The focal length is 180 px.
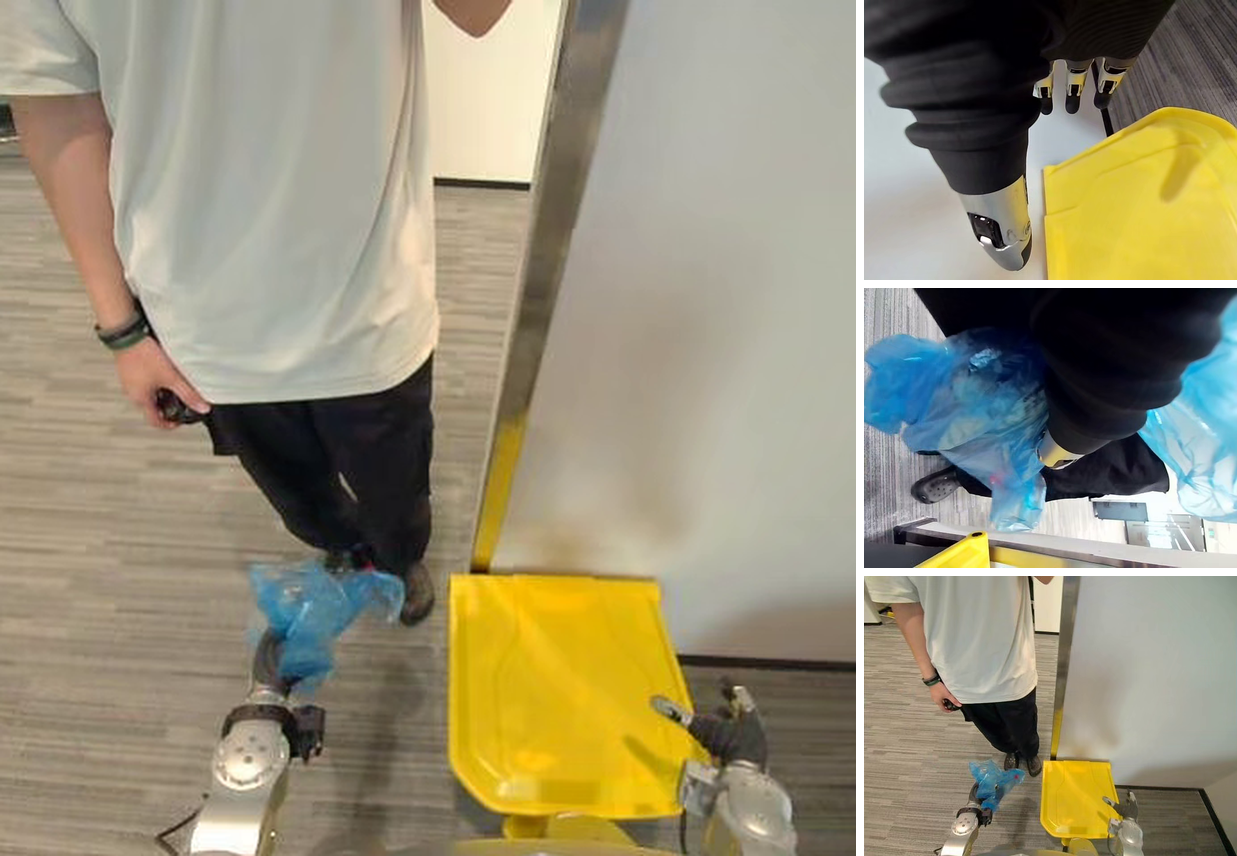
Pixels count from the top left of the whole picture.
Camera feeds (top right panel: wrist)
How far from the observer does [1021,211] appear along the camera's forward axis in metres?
0.070

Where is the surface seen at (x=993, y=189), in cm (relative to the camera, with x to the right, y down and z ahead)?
(-1.8, 1.5, 6.0)

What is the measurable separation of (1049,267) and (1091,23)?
0.351 m

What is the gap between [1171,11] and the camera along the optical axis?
2.175ft

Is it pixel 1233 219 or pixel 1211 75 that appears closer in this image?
pixel 1233 219

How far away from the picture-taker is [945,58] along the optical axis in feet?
0.141

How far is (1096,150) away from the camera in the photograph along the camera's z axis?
29.7 centimetres

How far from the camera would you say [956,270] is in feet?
0.833

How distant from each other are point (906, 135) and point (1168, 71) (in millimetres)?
791

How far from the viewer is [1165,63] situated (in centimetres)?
64.2

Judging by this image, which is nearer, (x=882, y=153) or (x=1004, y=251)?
(x=1004, y=251)

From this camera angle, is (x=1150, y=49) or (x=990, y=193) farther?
(x=1150, y=49)

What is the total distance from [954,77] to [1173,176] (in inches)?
9.60

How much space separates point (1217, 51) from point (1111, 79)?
2.106 feet

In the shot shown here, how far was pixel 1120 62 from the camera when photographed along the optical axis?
0.362 feet

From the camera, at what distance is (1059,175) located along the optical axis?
0.364 meters

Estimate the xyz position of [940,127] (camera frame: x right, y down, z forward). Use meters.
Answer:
(-0.030, -0.005, 0.050)
